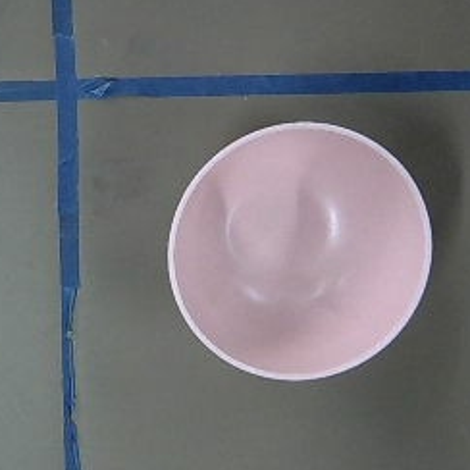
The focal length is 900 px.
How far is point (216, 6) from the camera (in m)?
0.43
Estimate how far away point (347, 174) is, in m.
0.43
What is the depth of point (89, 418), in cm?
47.2
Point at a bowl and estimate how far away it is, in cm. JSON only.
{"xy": [301, 251], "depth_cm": 45.2}
